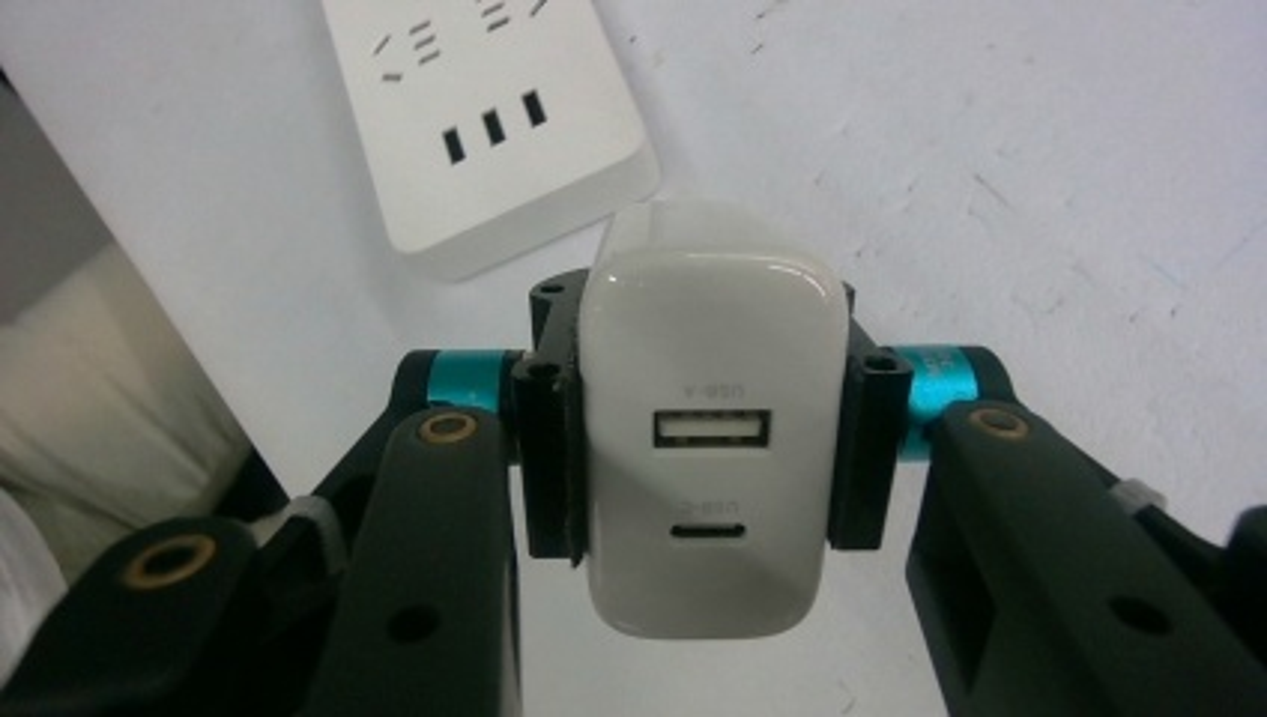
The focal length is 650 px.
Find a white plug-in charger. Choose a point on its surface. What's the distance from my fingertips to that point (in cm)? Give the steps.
Where the fingertips would meet: at (684, 395), depth ≈ 11.2 cm
White plug-in charger: at (715, 306), depth ≈ 8.1 cm
Ahead = object depth − fingertip depth = 8.1 − 11.2 = -3.1 cm
Right of the fingertips ≈ 0.1 cm
Down from the fingertips ≈ -1.3 cm
Distance = √(ahead² + right² + down²) = √((-3.1)² + 0.1² + (-1.3)²) = 3.4 cm
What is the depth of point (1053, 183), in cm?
19.5
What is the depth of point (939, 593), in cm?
7.4
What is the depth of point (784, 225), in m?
0.21
